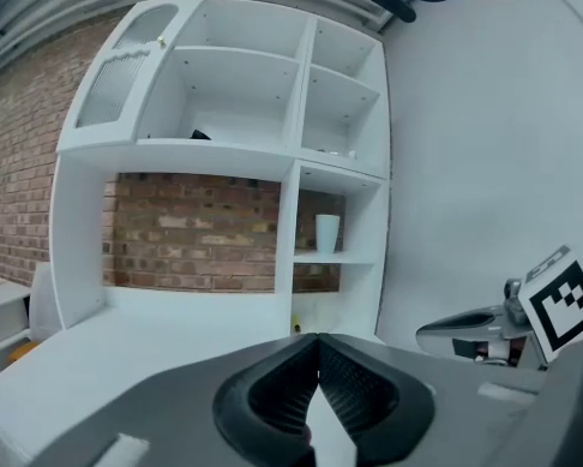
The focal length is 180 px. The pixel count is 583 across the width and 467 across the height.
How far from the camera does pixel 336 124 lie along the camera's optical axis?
27.74 inches

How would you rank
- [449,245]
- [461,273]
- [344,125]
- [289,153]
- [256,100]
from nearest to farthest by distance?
1. [289,153]
2. [461,273]
3. [449,245]
4. [256,100]
5. [344,125]

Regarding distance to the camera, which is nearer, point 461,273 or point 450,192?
point 461,273

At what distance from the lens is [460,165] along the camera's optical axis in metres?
0.494

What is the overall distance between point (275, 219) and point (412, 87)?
100.8 centimetres

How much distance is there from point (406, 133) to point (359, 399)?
1.082 metres

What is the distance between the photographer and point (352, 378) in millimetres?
67

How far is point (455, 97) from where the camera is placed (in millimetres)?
472

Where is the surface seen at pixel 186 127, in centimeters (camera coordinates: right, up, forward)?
(-39.6, 38.8, 59.5)

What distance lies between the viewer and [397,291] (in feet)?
2.570

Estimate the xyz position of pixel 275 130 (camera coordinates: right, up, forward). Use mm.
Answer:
(-71, 396, 660)

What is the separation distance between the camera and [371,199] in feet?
1.789

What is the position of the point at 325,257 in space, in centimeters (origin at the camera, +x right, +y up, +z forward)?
(9.2, -6.5, 48.2)

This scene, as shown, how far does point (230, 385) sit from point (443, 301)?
80.7cm

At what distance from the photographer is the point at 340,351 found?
78 mm

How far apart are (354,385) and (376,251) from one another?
1.638 feet

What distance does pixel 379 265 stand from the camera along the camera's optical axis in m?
0.499

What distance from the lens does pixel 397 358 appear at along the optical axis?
0.205 ft

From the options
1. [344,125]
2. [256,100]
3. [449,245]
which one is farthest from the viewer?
[344,125]

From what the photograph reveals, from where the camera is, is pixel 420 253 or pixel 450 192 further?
pixel 420 253

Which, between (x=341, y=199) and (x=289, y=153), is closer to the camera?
(x=289, y=153)

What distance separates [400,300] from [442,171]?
2.094 ft

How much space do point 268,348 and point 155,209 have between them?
2.564 ft
